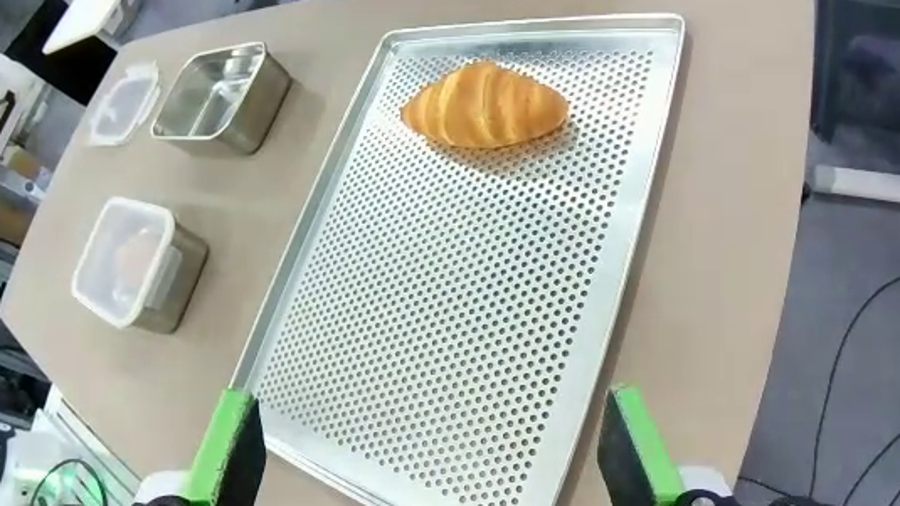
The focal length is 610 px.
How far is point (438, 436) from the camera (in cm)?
39.7
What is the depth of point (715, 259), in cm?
34.8
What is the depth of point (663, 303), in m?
0.355
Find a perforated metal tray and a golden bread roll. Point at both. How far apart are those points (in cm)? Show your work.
Perforated metal tray: pixel (444, 353), depth: about 42.2 cm
Golden bread roll: pixel (485, 103), depth: about 44.1 cm
Gap in the image plane: about 18.3 cm
Depth gap = 44.1 - 42.2 = 1.9 cm
Total distance = sqrt(gap in the image plane^2 + depth gap^2) = sqrt(18.3^2 + 1.9^2) = 18.4 cm
